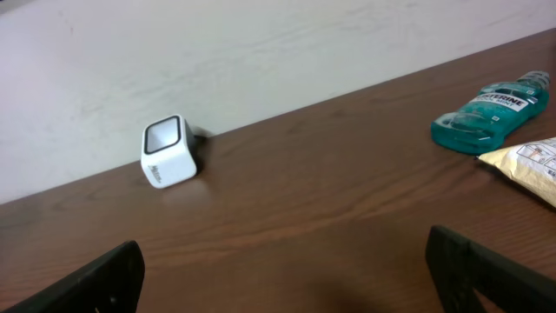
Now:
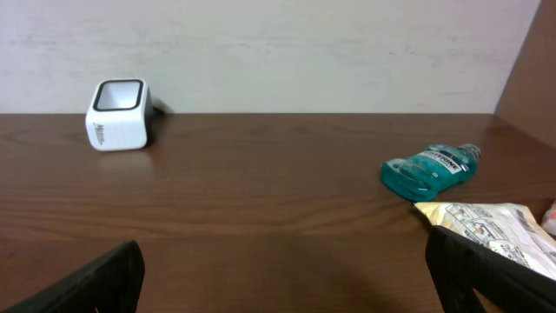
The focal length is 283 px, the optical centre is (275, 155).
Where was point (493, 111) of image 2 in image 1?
[553, 25]
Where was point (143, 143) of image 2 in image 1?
[195, 171]
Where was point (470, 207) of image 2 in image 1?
[548, 143]
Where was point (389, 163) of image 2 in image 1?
[438, 120]
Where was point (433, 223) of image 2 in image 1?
[506, 173]
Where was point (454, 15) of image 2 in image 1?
out of view
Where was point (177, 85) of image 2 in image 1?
[210, 109]
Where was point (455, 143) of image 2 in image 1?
[514, 75]
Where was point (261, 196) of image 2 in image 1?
[312, 191]
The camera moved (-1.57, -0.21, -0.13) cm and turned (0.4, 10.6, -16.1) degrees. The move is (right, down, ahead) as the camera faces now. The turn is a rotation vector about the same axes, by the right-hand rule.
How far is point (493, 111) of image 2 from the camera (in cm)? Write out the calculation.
Same point in image 1: (553, 25)
Lens distortion: small
Without the rotation = (553, 25) rotated by (-0.4, -10.6, 16.1) degrees = (485, 110)
Disparity in x = 485 - 493 = -8 px, too small to triangulate
Depth ~ 61.5 cm
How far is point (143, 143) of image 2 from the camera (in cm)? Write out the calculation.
Same point in image 1: (195, 171)
Lens distortion: small
Without the rotation = (195, 171) rotated by (-0.4, -10.6, 16.1) degrees = (134, 142)
Disparity in x = 134 - 143 = -9 px, too small to triangulate
Depth ~ 45.5 cm
